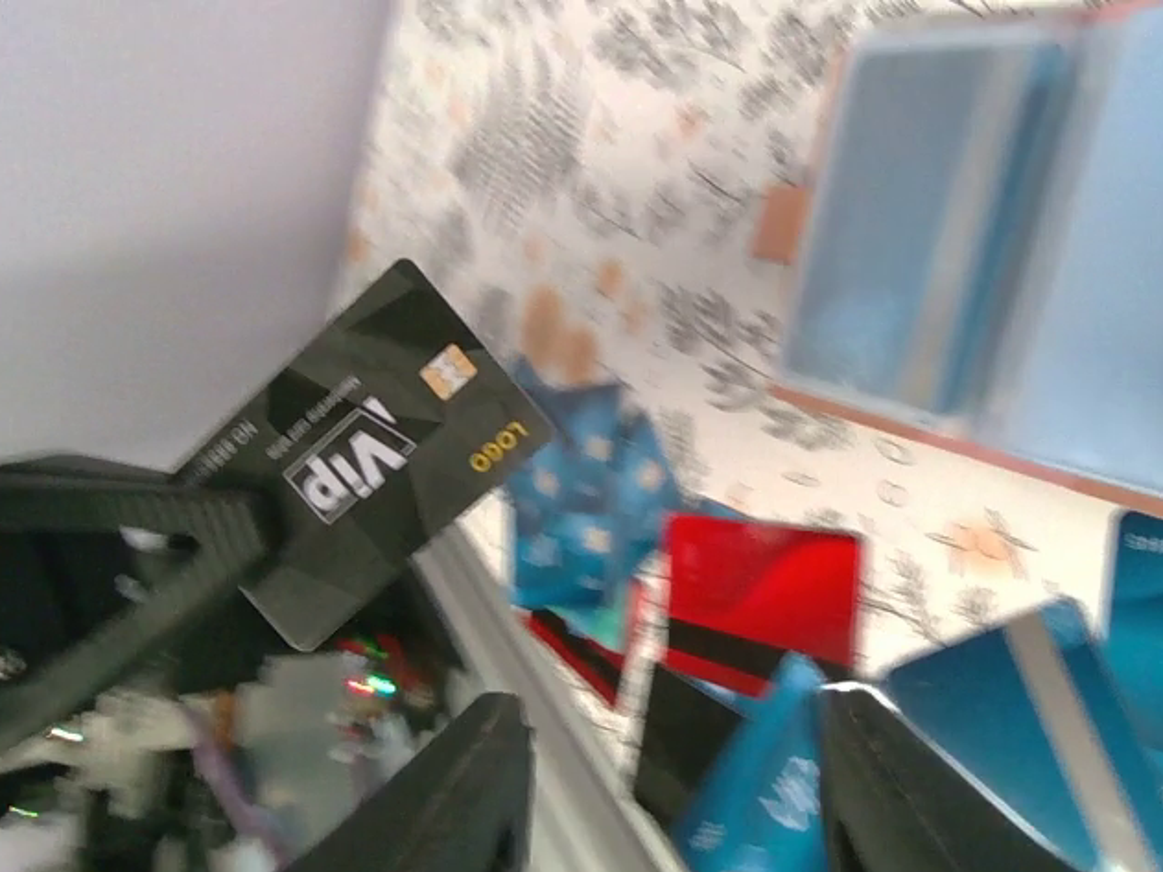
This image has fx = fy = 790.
the blue VIP card at (749, 824) camera range ... 0.238 m
the red VIP card at (765, 579) vs the black VIP card at (391, 424) farther ... the red VIP card
object width the red VIP card at (765, 579) ... 0.053 m
